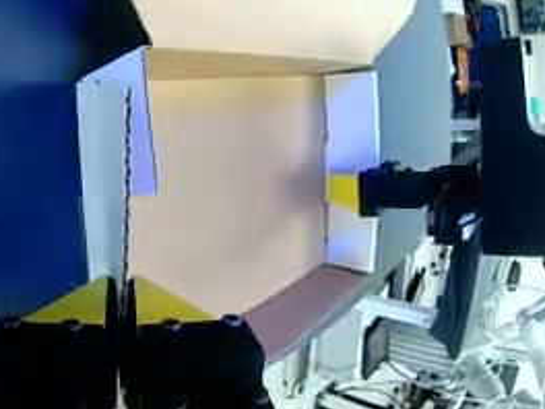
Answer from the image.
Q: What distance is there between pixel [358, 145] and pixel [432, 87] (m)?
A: Somewhere around 0.322m.
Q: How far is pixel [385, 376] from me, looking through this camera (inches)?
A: It's roughly 79.7in from the lens.
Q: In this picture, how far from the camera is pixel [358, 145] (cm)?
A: Maybe 28.6cm.
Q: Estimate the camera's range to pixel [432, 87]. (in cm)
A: 54.3cm.
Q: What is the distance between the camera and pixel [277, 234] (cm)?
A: 26.5cm from the camera.
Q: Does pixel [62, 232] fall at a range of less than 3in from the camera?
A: no
